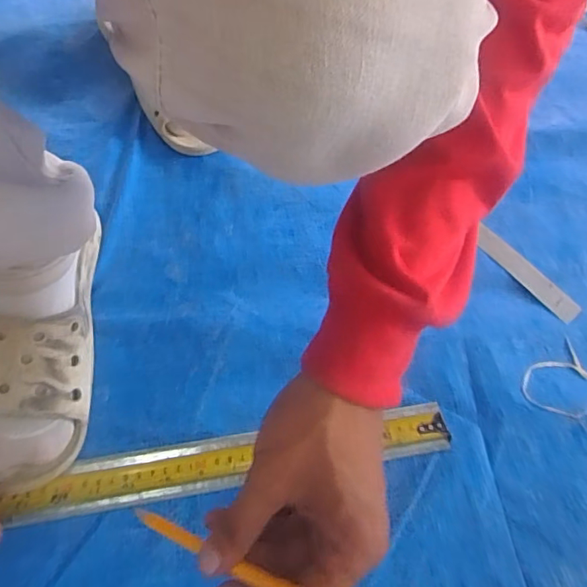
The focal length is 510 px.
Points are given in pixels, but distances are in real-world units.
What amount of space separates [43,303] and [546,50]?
0.385 meters

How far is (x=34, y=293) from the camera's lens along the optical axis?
39.9 cm

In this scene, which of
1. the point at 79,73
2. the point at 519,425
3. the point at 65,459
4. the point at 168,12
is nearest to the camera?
the point at 168,12

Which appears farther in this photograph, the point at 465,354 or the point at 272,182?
the point at 272,182

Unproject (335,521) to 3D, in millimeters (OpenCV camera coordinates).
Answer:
(19, 104, 253)

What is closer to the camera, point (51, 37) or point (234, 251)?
point (234, 251)

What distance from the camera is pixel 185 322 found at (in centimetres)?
47.5

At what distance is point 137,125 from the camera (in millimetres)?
571

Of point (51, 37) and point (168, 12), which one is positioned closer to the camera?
point (168, 12)

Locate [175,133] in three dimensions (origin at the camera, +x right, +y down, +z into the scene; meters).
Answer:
(-0.132, -0.180, 0.543)

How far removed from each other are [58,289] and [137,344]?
0.279ft

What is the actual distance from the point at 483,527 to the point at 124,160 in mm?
486

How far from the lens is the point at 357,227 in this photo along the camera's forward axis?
0.275 metres

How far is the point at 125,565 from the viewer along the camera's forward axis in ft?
1.315

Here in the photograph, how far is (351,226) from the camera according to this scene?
280mm

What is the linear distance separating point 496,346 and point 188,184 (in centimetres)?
35.0

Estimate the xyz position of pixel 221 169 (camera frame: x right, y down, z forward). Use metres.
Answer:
(-0.080, -0.140, 0.544)

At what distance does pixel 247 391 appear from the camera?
452 mm

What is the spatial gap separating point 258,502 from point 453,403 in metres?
0.253

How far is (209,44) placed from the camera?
0.149 m

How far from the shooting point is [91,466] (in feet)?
1.367

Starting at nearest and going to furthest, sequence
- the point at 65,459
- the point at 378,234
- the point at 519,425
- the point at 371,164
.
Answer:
1. the point at 371,164
2. the point at 378,234
3. the point at 65,459
4. the point at 519,425

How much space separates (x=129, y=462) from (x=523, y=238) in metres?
0.435
